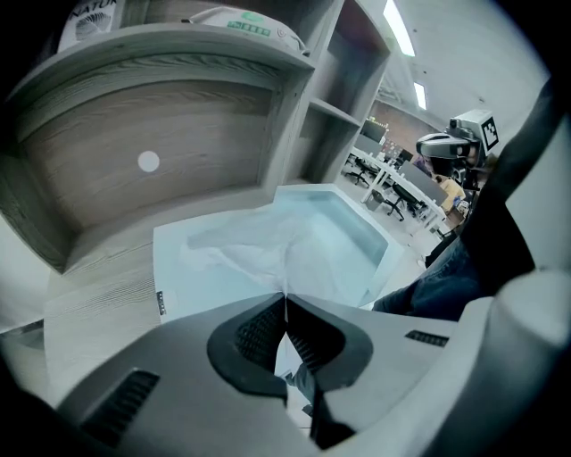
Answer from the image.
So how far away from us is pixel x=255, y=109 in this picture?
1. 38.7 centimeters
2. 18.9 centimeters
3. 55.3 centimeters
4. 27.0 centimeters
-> 4
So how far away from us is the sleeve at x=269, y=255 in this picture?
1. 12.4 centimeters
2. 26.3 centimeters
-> 2
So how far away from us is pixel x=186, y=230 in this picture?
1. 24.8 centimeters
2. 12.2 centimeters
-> 1
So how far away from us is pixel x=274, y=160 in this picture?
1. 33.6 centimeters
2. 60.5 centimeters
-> 1
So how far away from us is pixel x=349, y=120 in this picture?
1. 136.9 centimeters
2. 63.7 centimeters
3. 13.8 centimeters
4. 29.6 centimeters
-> 4
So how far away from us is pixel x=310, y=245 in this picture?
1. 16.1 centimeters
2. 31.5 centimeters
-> 2
